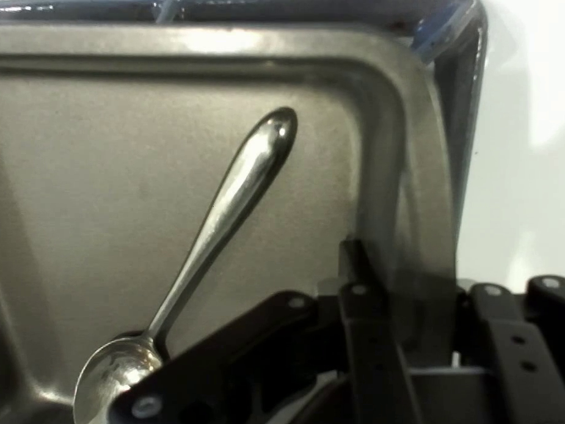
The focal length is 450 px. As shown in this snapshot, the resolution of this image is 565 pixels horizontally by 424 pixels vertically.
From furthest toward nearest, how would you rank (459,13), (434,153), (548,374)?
(459,13), (434,153), (548,374)

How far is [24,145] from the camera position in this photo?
0.596 feet

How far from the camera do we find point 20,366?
0.25 m

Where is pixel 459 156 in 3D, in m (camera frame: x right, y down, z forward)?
(0.079, -0.025, 0.199)

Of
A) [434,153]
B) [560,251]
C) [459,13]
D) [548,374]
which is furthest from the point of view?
[560,251]

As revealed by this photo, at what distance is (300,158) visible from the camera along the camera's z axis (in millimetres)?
163

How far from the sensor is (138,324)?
0.21 meters

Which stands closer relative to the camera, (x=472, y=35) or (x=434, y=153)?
(x=434, y=153)

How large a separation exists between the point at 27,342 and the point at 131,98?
155 mm

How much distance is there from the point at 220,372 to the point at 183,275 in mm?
103

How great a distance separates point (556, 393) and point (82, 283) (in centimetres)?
19.2

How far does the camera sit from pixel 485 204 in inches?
8.56

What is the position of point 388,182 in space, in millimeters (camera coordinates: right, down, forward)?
(30, -8, 126)

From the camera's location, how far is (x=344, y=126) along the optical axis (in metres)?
0.15

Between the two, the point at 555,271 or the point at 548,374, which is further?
the point at 555,271

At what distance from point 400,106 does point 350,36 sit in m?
0.02

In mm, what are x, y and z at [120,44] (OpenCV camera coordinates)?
(-40, -42, 112)

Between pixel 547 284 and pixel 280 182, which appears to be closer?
pixel 547 284

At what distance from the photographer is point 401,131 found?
0.11m

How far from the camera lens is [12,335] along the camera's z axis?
0.777 feet

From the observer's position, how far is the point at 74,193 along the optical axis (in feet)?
0.61

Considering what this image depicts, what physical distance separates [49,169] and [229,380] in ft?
0.44
